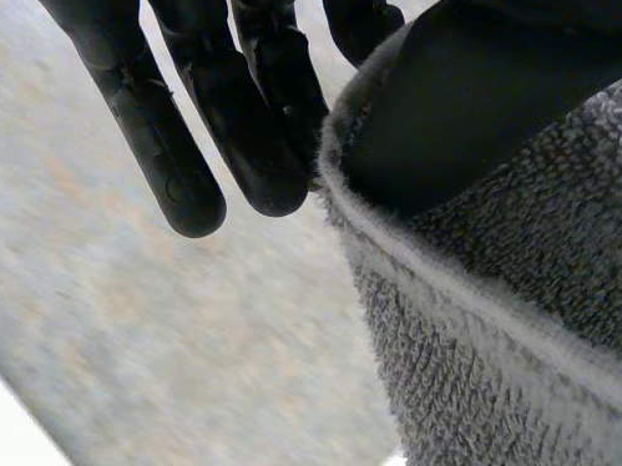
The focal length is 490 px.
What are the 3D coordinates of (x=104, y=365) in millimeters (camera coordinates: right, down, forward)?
(-279, 179, 675)

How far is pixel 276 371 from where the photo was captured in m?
0.69

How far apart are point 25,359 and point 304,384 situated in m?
0.38

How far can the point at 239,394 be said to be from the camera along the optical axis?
0.68m

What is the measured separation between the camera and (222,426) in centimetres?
68.0

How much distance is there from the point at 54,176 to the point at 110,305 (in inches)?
7.73

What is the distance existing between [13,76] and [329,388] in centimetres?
62.5

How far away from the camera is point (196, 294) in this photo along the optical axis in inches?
27.12

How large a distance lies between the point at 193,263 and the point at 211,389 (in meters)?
0.17

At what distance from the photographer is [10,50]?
27.51 inches

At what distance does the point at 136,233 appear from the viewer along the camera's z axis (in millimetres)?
690

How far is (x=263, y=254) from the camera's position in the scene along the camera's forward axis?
2.295 feet

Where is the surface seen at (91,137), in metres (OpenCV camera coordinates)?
(-0.308, -0.134, 0.696)

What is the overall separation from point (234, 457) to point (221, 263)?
0.873 ft

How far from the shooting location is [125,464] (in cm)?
66.9

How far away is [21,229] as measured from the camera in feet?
2.23

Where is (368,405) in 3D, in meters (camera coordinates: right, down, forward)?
(0.082, 0.245, 0.695)

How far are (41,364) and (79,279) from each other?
121 millimetres
